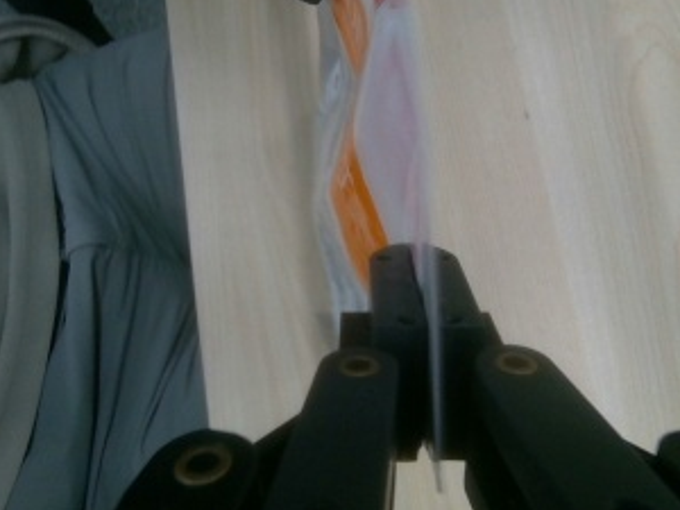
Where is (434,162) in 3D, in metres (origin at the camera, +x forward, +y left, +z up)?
(0.257, -0.050, 0.049)

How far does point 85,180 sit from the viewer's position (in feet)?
1.12

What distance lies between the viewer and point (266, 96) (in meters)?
0.28

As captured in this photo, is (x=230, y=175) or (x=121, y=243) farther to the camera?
(x=121, y=243)

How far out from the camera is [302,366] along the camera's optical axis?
0.25 meters

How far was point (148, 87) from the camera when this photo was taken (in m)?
0.35

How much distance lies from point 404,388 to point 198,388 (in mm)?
268

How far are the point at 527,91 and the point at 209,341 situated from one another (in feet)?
0.70

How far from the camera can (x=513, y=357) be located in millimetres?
73

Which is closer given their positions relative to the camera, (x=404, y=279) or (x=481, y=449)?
(x=481, y=449)

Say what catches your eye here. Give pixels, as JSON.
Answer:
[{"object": "bag", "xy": [384, 125]}]

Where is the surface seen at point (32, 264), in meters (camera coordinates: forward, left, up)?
(0.306, 0.185, -0.005)

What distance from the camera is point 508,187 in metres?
0.25

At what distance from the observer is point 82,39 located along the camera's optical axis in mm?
431

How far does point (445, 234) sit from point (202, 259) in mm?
131

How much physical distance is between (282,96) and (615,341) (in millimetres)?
215

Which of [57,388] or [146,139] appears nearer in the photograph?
[57,388]

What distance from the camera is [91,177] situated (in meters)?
0.34
